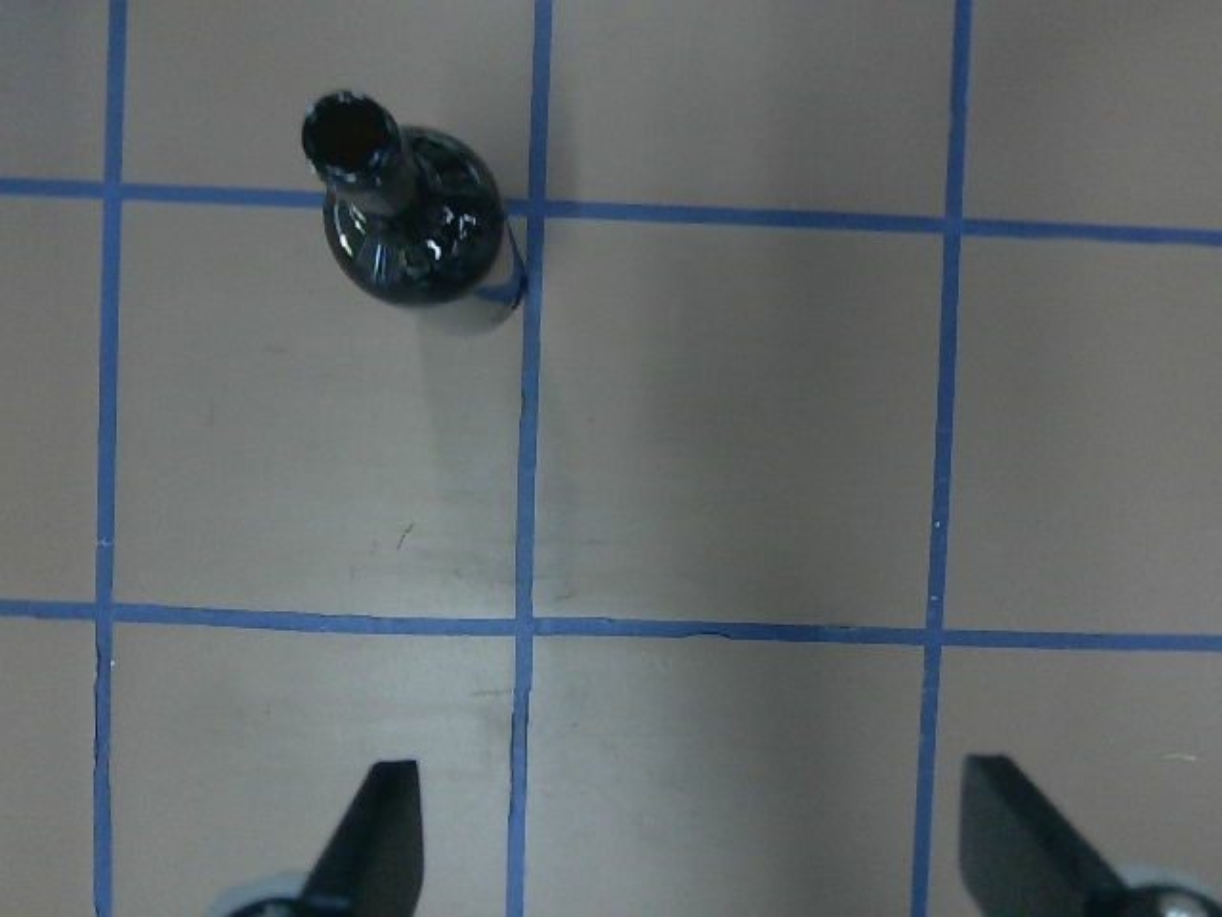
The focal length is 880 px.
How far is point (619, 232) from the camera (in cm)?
50.8
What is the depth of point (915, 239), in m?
0.512
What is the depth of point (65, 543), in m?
0.507
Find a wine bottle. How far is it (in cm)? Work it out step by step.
Location: (405, 218)
Endpoints: (324, 217), (488, 168)
Size in pixels = sqrt((488 - 324)^2 + (217 - 168)^2) = 171 px
Actual size: about 6.7 cm
Distance = focal length * actual size / size in pixels = 880 * 6.7 / 171 = 34.5 cm
